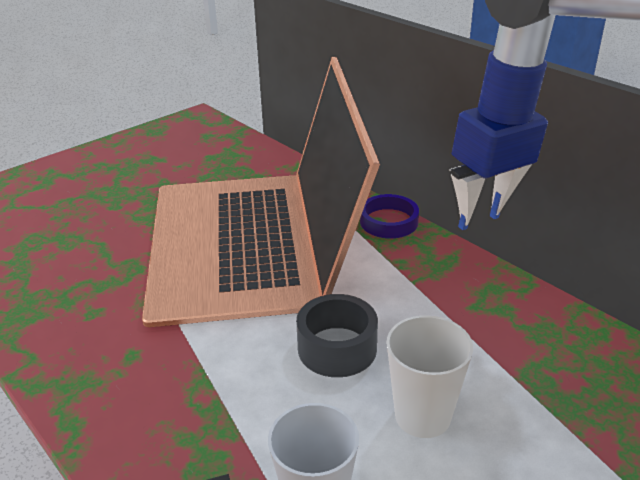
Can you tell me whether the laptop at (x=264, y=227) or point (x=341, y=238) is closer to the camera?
point (x=341, y=238)
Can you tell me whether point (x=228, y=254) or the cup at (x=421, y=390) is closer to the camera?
cup at (x=421, y=390)
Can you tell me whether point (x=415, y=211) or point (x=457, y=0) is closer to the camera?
point (x=415, y=211)
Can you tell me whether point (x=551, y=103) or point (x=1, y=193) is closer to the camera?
point (x=551, y=103)
